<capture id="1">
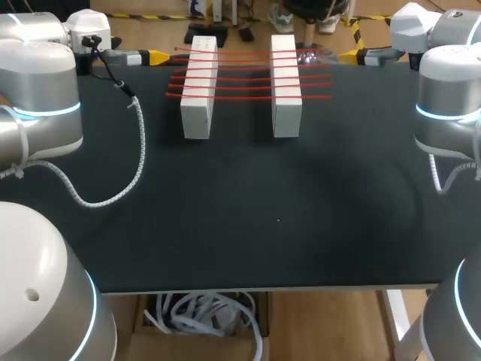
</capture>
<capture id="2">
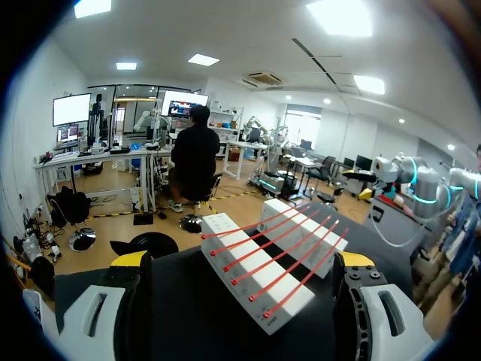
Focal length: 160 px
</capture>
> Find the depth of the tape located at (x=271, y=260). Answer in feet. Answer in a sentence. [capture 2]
The tape located at (x=271, y=260) sits about 0.9ft away.
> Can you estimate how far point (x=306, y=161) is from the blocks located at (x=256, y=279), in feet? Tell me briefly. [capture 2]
8.5ft or so.
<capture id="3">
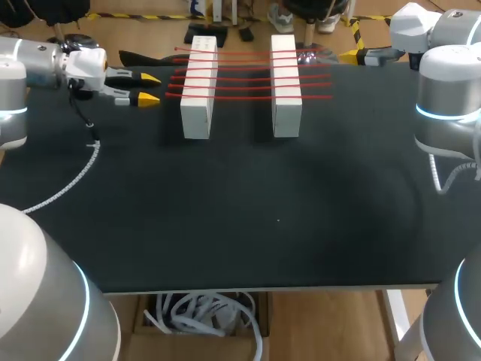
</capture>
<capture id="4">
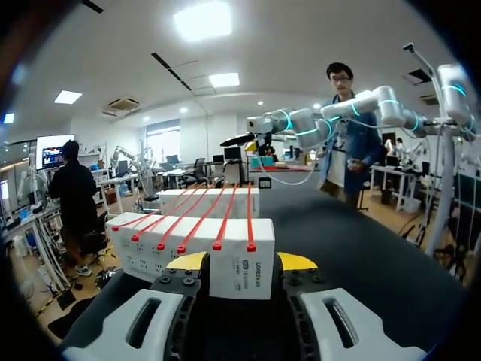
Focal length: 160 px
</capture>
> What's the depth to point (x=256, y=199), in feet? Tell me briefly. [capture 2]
Somewhere near 8.7ft.
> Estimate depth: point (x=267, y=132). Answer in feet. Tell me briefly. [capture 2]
Depth: 9.2ft.
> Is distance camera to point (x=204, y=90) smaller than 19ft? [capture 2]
Yep
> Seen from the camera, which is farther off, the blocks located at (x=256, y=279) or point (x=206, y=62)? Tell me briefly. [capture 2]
point (x=206, y=62)
